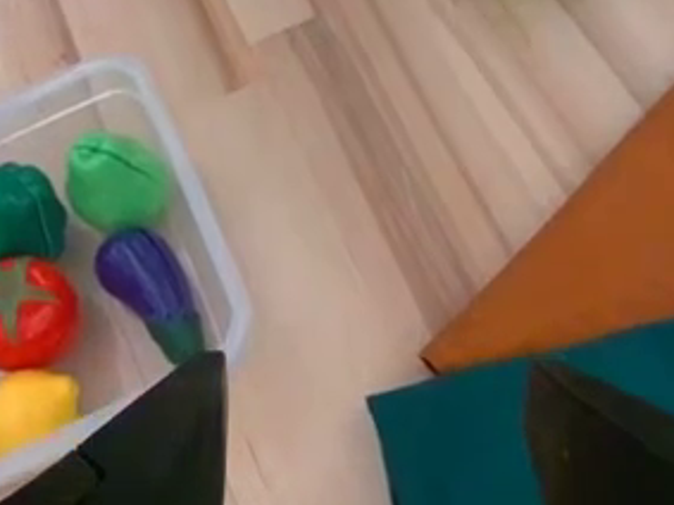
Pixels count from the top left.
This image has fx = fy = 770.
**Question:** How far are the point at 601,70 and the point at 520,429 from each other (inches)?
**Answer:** 7.8 inches

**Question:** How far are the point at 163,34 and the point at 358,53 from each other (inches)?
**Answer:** 4.6 inches

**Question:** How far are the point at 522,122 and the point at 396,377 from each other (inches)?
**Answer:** 5.8 inches

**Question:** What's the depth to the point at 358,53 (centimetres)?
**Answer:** 42.9 centimetres

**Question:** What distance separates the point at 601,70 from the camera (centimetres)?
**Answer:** 40.8 centimetres

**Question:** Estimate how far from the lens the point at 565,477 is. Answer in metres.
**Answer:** 0.097 metres

